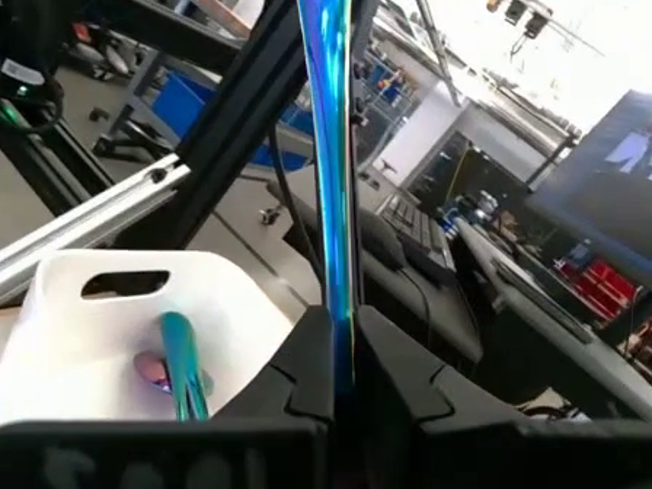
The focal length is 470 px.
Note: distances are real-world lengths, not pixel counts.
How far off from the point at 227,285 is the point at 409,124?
3820mm

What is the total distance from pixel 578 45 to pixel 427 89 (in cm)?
109.7

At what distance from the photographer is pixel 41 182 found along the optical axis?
0.342 m

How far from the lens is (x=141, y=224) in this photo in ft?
0.940

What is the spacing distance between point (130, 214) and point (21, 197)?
0.124 m

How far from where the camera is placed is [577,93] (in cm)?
363.6

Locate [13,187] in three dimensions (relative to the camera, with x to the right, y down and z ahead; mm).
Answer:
(-230, -42, 333)

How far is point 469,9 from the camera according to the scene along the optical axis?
3751mm

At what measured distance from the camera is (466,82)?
380.3 cm

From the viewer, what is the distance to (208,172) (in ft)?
0.926

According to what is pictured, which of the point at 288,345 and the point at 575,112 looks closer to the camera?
the point at 288,345

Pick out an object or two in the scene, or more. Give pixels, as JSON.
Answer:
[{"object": "held rainbow spoon", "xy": [332, 143]}]

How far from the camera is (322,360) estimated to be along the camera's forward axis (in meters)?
0.079

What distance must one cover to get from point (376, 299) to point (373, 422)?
494 millimetres

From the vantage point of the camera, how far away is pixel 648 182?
80.5 centimetres

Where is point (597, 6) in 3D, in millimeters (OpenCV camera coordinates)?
(1922, -1692, 3486)

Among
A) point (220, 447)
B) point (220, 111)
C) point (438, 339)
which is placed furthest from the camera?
point (438, 339)

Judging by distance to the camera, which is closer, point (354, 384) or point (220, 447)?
point (220, 447)
